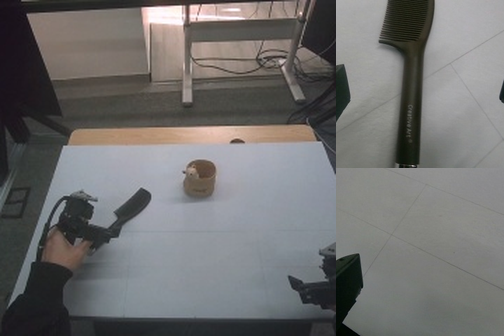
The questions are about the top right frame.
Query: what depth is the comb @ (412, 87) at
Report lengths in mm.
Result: 134 mm from the camera.
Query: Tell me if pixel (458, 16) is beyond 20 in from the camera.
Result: nope
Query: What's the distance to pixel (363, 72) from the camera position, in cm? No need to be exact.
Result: Approximately 14 cm.
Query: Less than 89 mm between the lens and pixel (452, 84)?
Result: nope
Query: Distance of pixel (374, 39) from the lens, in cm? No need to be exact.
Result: I'd estimate 15 cm.
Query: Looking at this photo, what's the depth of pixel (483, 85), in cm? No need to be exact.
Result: It's roughly 16 cm from the lens.
